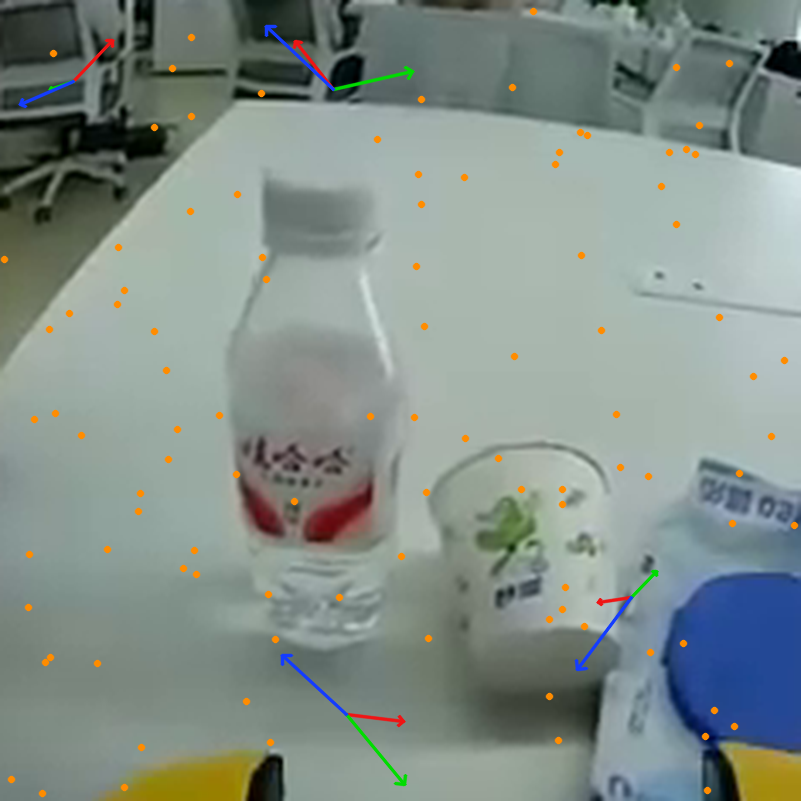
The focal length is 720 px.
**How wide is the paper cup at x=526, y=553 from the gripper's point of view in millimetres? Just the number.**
61

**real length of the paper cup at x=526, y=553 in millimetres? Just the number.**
92

